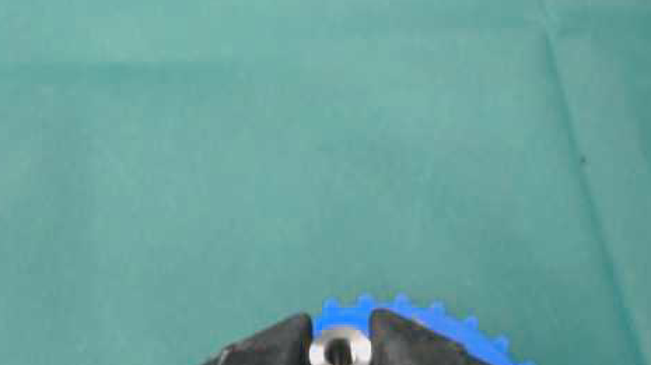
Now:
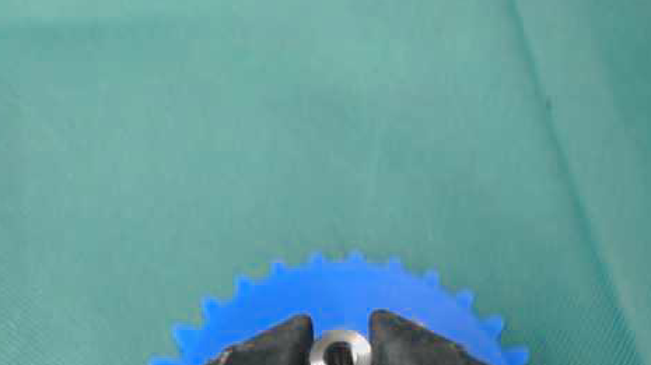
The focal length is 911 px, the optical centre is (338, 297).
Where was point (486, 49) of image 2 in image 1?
[526, 104]
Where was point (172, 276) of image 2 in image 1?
[228, 307]
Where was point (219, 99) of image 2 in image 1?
[275, 142]
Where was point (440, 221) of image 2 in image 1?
[478, 267]
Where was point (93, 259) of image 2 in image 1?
[155, 288]
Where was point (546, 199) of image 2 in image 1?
[578, 250]
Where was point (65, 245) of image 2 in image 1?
[130, 274]
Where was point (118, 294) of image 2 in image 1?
[178, 322]
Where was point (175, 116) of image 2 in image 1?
[234, 156]
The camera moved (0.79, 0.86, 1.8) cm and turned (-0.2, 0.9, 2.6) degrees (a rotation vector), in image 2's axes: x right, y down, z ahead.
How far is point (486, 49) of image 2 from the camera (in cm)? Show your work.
Match in image 1: (526, 104)
Lens distortion: small
Without the rotation = (526, 104) rotated by (0.2, -0.9, -2.6) degrees = (502, 93)
Shift in y = 93 - 49 = 44 px
Pixels from centre = 93 - 297 = -204 px
Depth = (focal length * move down - pixels from centre * move ahead) / shift = (911 * 0.86 - (-204) * 1.8) / 44 = (783.46 - (-367.2)) / 44 = 1150.66 / 44 = 26.2 cm
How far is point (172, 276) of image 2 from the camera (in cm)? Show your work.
Match in image 1: (228, 307)
Lens distortion: small
Without the rotation = (228, 307) rotated by (0.2, -0.9, -2.6) degrees = (214, 309)
Shift in x = 214 - 172 = 42 px
Pixels from centre = 214 - 338 = -124 px
Depth = (focal length * move right - pixels from centre * move ahead) / shift = (911 * 0.79 - (-124) * 1.8) / 42 = (719.69 - (-223.2)) / 42 = 942.89 / 42 = 22.4 cm
